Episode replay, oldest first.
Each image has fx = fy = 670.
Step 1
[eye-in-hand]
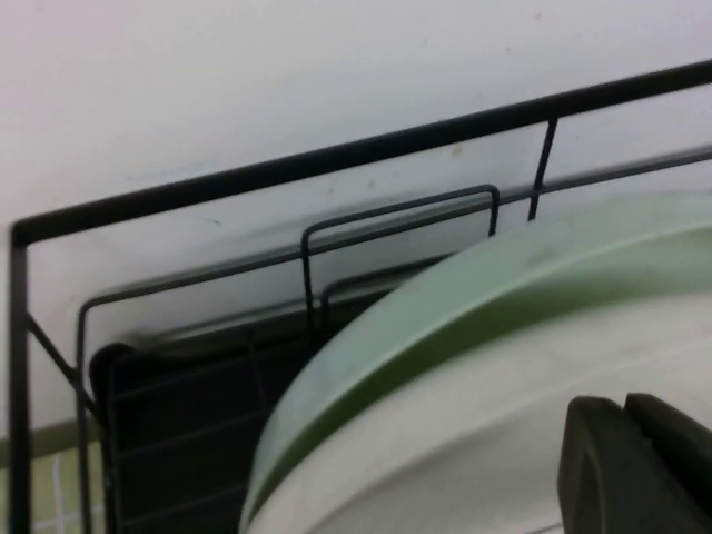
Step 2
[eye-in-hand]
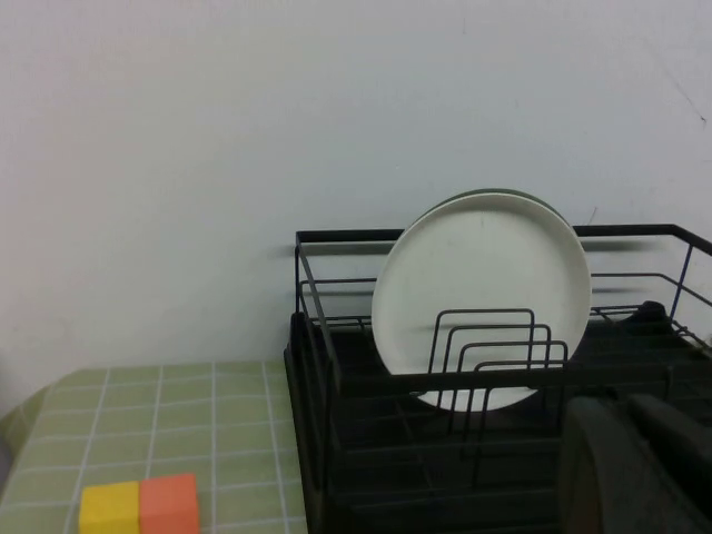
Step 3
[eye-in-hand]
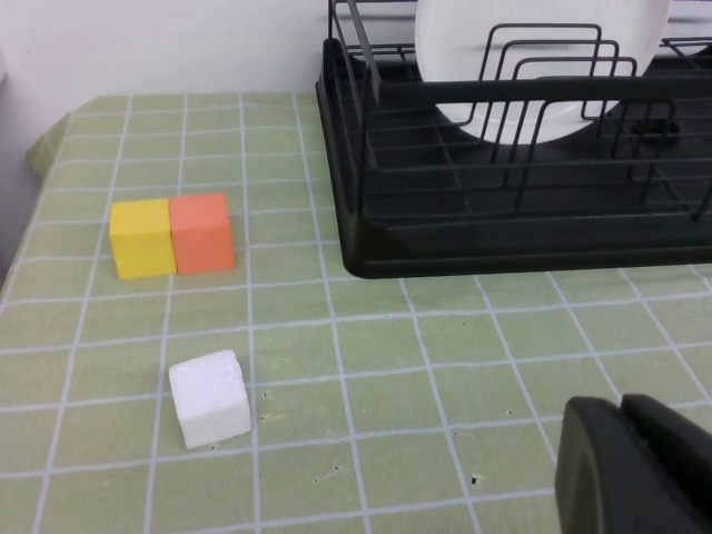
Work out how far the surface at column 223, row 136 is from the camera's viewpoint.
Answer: ~606 millimetres
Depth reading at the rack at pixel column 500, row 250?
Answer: ~451 millimetres
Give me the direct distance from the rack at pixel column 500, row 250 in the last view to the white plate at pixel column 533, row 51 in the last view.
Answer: ~191 millimetres
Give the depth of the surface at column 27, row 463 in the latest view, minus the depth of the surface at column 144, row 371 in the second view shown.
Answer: -358 millimetres
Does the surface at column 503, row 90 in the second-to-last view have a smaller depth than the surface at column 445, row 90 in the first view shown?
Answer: no
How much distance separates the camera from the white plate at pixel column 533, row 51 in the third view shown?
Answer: ~541 millimetres
